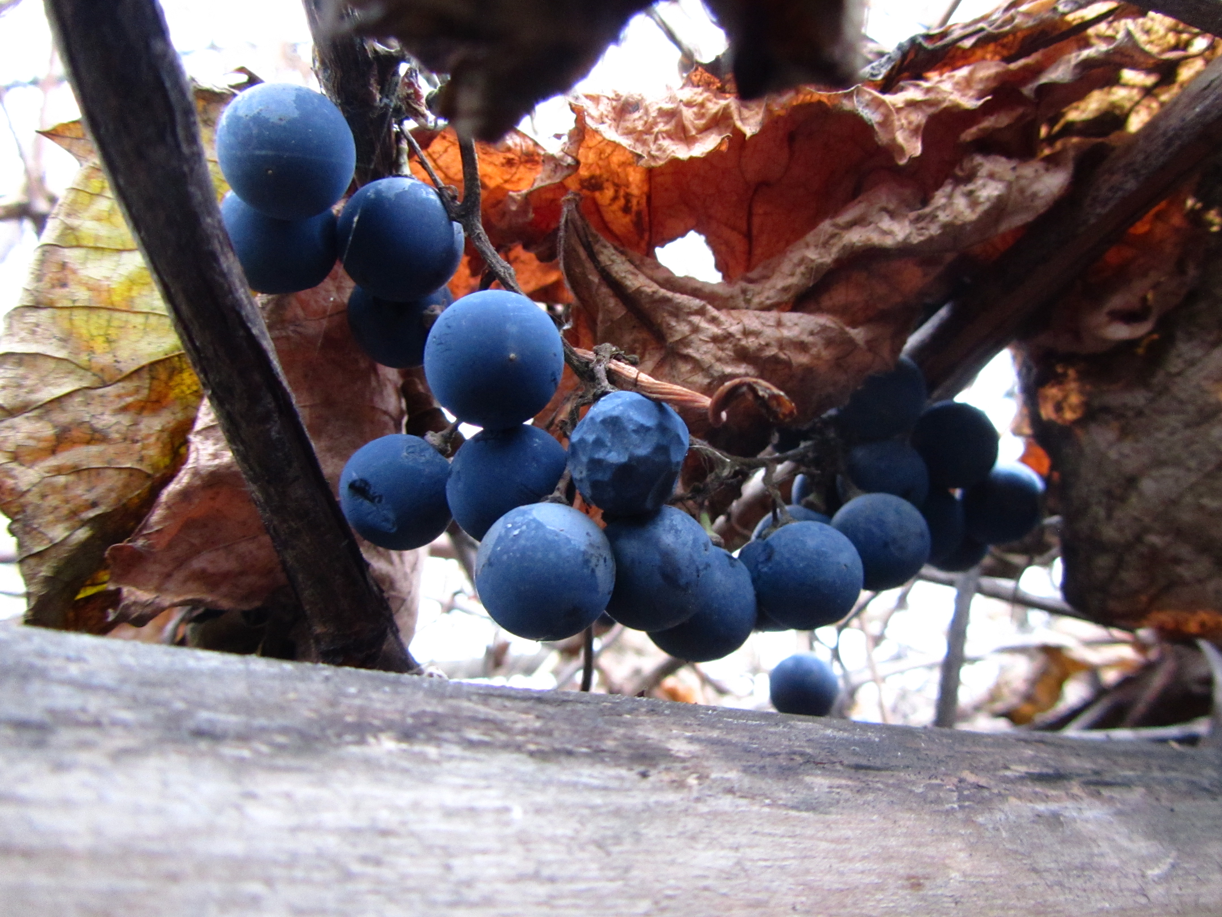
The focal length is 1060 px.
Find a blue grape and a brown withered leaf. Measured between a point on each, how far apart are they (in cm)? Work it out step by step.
Blue grape: at (544, 571), depth: about 7.8 cm
Brown withered leaf: at (804, 287), depth: about 11.2 cm
Gap in the image plane: about 3.6 cm
Depth gap = 11.2 - 7.8 = 3.4 cm
Distance = sqrt(gap in the image plane^2 + depth gap^2) = sqrt(3.6^2 + 3.4^2) = 5.0 cm
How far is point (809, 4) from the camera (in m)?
0.052
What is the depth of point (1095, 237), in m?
0.118
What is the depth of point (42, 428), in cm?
9.6
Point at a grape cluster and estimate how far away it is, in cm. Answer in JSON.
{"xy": [654, 535], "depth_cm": 8.4}
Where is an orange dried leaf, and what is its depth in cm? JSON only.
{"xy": [216, 495], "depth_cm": 9.9}
